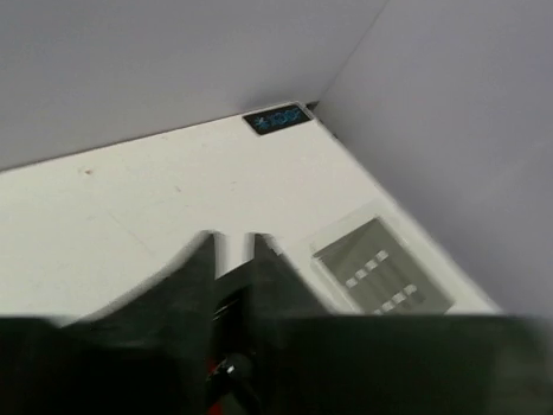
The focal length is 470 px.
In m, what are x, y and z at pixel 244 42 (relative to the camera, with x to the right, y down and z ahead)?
(-0.031, -0.158, 0.437)

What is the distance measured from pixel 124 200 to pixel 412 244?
235 mm

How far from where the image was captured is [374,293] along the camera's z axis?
1.124 ft

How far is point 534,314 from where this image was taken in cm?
57.4

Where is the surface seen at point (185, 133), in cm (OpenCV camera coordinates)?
(-9.6, -7.8, 48.0)

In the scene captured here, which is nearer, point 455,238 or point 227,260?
point 227,260

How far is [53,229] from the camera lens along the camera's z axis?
346 millimetres

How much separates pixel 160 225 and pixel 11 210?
116mm

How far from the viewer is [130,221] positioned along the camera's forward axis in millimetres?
383

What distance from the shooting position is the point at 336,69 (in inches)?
24.79

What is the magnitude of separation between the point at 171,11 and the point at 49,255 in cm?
20.3

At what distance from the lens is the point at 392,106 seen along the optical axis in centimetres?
61.0

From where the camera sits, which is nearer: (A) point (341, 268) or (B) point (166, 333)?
(B) point (166, 333)

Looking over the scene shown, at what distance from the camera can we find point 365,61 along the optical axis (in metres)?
0.614

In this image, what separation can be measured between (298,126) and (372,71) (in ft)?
0.414

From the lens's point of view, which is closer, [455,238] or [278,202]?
[278,202]

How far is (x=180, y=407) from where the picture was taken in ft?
0.241

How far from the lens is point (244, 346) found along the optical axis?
27.4 cm

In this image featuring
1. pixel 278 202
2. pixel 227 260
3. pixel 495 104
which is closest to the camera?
pixel 227 260

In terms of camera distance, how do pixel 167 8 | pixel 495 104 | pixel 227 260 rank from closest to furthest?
pixel 167 8, pixel 227 260, pixel 495 104

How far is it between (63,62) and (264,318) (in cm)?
29.9

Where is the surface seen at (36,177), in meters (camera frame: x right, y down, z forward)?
(-0.195, -0.024, 0.365)

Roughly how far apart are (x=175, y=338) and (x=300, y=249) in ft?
0.660
